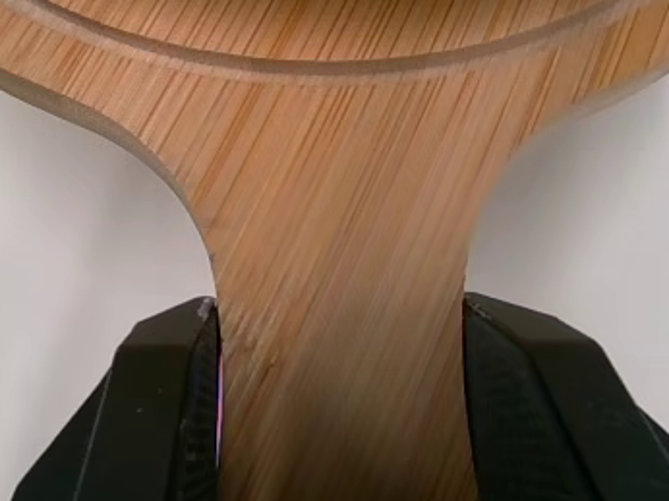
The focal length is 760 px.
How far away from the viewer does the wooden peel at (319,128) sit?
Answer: 9.9cm
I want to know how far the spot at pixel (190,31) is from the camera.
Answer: 10.0cm
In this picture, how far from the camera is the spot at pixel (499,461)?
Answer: 8.1cm
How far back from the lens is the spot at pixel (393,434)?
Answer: 9.0cm
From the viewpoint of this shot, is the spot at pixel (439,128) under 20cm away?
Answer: Yes
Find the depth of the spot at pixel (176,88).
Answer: 10.0cm
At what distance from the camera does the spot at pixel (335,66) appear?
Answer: 10.1cm
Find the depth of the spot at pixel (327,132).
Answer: 9.9cm
